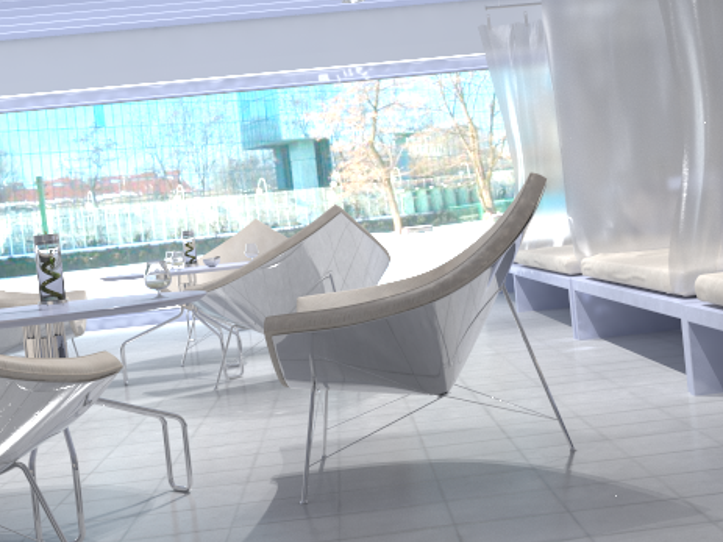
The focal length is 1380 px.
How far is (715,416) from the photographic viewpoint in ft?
13.2

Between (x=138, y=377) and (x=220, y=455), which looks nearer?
(x=220, y=455)

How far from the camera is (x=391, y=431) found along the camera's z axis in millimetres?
4414

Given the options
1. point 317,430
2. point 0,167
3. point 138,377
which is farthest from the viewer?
point 0,167

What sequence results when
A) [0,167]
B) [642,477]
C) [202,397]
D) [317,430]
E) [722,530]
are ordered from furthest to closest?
[0,167]
[202,397]
[317,430]
[642,477]
[722,530]

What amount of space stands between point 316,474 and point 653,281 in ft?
5.81

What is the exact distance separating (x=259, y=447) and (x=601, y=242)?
9.18ft

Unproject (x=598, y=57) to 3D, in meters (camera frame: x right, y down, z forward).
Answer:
(1.16, -1.04, 6.68)

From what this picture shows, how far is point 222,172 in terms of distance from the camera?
529 inches

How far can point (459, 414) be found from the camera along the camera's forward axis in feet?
15.2

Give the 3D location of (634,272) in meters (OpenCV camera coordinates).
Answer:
(1.06, 0.01, 5.33)

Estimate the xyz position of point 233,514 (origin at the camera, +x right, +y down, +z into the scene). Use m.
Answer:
(-0.31, 0.59, 3.38)

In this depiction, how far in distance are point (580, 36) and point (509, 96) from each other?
2.23 metres

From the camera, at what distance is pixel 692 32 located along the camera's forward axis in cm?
445

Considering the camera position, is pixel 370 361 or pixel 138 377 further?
pixel 138 377

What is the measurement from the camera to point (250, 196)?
44.1 feet

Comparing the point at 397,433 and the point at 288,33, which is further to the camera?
the point at 288,33

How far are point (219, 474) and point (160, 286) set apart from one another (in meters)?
0.76

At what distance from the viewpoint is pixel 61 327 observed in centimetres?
355

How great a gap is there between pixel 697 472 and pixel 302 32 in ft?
29.0

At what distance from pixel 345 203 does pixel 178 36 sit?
2.63 m

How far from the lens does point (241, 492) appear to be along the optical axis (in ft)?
12.0

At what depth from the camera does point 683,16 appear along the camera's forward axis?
4.48m
